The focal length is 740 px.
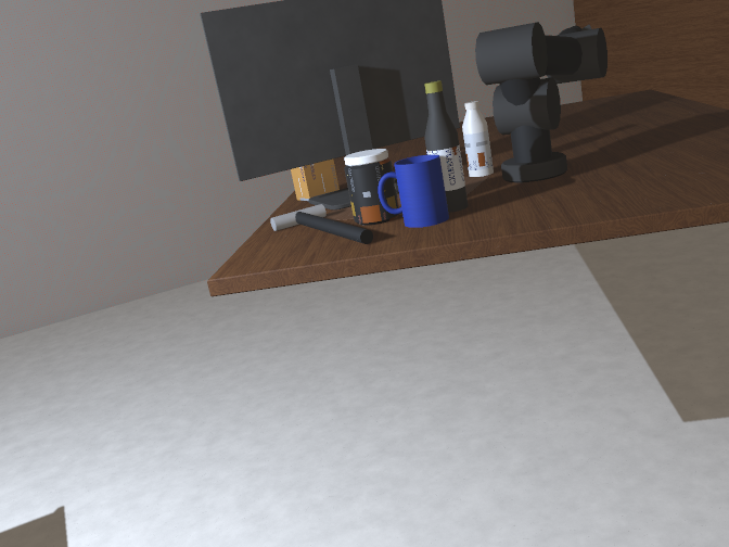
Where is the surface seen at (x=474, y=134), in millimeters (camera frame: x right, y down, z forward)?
(238, -301, 1587)

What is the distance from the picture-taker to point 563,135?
195.9 centimetres

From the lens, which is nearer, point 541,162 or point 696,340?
point 541,162

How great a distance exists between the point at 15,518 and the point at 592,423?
159.3cm

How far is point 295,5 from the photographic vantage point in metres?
1.508

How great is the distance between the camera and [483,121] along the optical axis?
1.588 m

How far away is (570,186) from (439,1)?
562 mm

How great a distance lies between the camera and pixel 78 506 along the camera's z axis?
2042 mm

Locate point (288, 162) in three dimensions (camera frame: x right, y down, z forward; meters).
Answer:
(-0.162, -0.236, 1.564)

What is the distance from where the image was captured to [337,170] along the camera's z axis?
207.7 centimetres

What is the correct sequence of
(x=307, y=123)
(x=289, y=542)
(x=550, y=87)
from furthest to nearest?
(x=289, y=542)
(x=307, y=123)
(x=550, y=87)

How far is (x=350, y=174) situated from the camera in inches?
52.71

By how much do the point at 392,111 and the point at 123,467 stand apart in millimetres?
1345

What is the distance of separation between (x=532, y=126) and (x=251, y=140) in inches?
22.45

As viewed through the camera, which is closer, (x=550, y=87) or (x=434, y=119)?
(x=434, y=119)

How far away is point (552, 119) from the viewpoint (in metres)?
1.447

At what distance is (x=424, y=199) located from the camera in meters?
1.260
